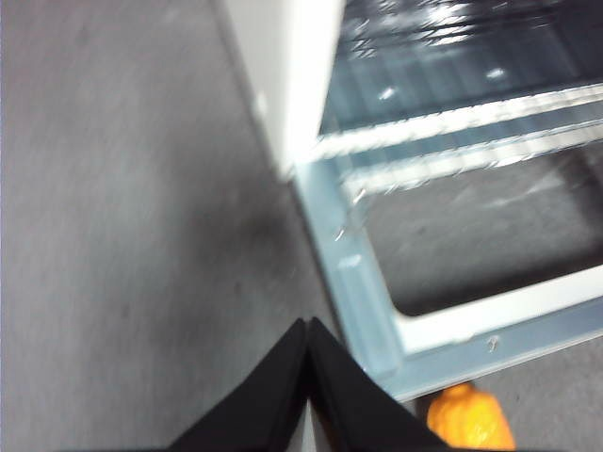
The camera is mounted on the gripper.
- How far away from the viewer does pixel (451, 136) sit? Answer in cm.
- I'd estimate 32.6 cm.
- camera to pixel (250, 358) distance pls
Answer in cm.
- 28.3 cm, roughly.
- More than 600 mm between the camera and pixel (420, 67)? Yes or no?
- no
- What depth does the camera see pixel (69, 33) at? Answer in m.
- 0.372 m from the camera.
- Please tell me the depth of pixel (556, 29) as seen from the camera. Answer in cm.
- The depth is 40.5 cm.
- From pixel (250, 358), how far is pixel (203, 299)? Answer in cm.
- About 5.1 cm, straight-line.
